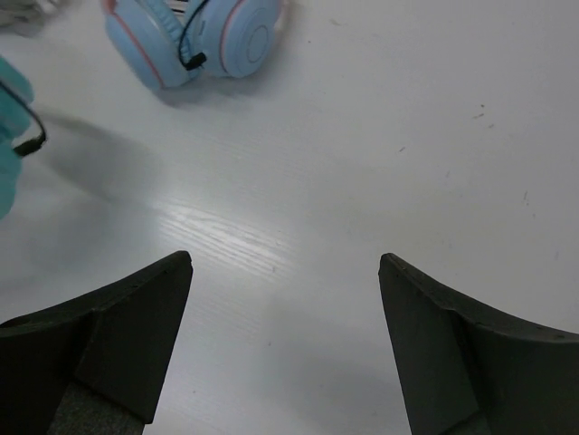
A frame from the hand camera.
Q: What is the remaining forward travel for the fingers to reach the headphones near <226, 35>?
A: 21.5 centimetres
Q: Estimate how far the headphones near <226, 35> sits to the left or right of the gripper tips.
A: 5.4 centimetres to the left
